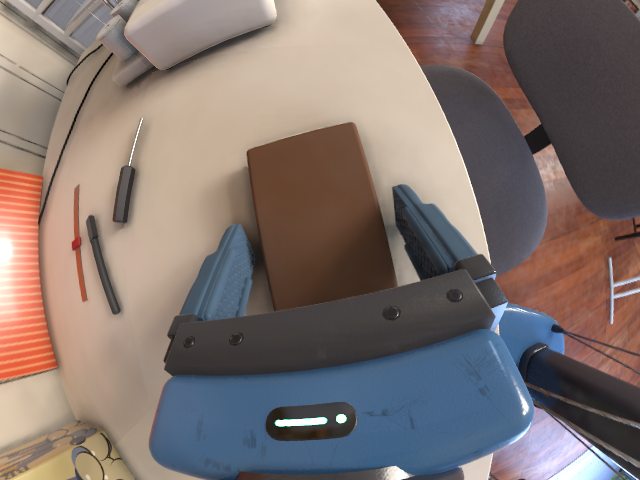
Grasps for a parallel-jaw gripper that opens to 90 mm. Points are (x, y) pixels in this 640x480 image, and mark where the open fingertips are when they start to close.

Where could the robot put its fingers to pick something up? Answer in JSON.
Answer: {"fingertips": [[114, 186], [146, 188]]}

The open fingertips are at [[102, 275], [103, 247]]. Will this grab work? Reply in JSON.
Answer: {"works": false, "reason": "slips"}

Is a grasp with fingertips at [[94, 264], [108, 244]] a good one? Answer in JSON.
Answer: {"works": true}

